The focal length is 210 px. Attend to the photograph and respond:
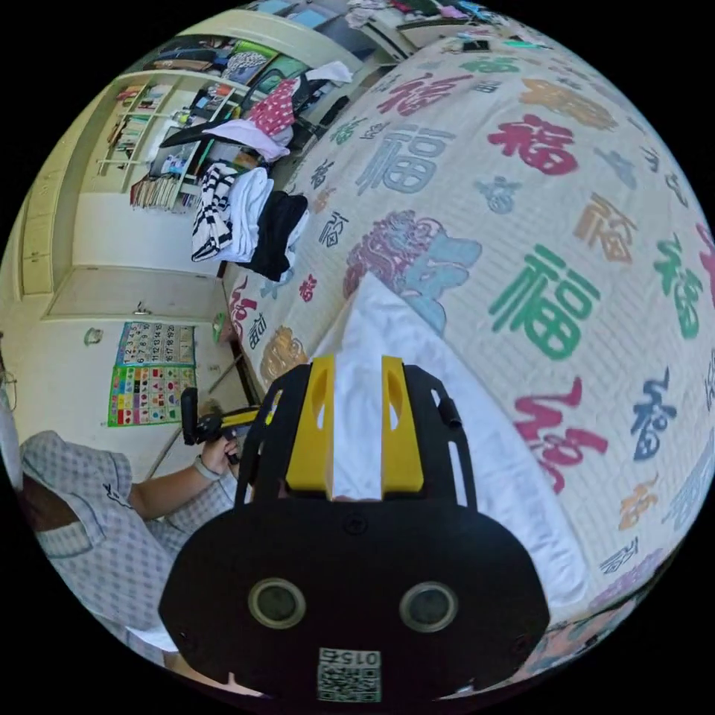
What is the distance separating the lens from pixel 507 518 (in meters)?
0.165

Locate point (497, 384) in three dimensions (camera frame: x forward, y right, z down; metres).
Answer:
(0.187, 0.142, 0.020)

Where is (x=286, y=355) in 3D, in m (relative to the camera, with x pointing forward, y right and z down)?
(0.423, -0.152, -0.019)

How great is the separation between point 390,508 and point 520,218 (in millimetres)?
280

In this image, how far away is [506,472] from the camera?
0.174m

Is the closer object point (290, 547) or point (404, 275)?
point (290, 547)

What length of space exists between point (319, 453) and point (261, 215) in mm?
473

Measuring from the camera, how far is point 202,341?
158.6 cm

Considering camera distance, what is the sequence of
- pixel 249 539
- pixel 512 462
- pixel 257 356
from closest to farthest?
pixel 249 539
pixel 512 462
pixel 257 356

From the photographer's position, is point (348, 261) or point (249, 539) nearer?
point (249, 539)

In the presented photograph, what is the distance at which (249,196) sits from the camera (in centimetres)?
30.0

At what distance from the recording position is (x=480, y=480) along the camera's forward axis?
19.2 cm

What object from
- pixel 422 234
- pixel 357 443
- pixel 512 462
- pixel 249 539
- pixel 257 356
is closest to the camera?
pixel 249 539

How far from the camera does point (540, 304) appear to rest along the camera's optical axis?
155mm

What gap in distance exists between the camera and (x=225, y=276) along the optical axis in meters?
2.295

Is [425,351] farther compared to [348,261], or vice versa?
[348,261]

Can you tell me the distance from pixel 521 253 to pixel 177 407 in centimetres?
174.8

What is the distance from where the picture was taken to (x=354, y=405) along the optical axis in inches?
12.27

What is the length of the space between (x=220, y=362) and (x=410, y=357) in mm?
1835

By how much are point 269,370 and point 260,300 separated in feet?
0.648

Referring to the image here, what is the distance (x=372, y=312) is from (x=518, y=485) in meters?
0.282

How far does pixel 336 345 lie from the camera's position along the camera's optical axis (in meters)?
0.331

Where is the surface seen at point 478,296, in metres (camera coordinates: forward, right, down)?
(0.197, 0.128, -0.073)
